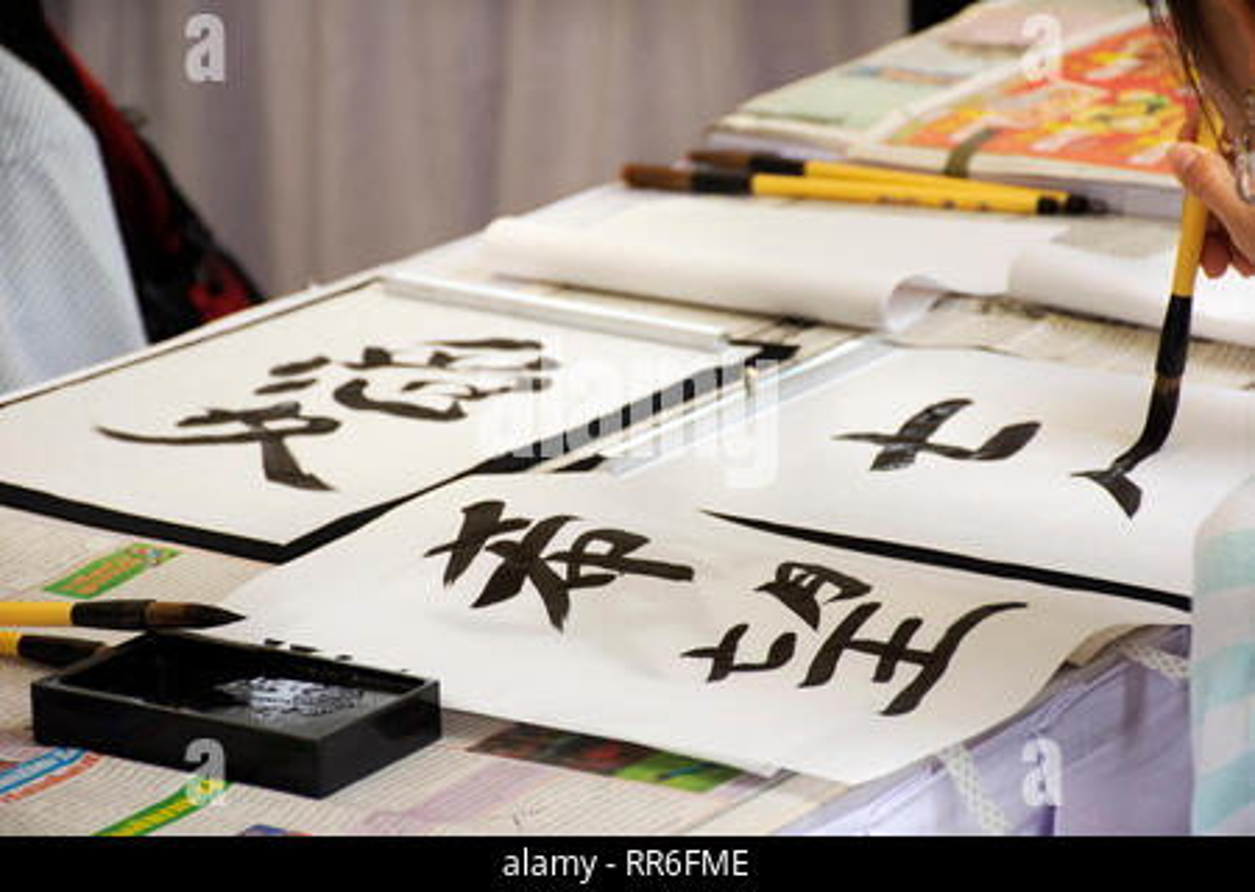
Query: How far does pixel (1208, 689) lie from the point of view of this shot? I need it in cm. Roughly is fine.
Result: 98 cm
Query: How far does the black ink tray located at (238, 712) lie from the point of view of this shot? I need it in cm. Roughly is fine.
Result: 98 cm
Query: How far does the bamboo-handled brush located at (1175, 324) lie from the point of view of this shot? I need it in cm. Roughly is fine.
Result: 122 cm
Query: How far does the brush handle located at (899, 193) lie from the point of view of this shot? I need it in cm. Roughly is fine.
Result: 156 cm
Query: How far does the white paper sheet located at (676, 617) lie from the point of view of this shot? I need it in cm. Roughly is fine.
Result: 105 cm
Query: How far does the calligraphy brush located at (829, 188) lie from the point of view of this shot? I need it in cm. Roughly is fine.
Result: 158 cm
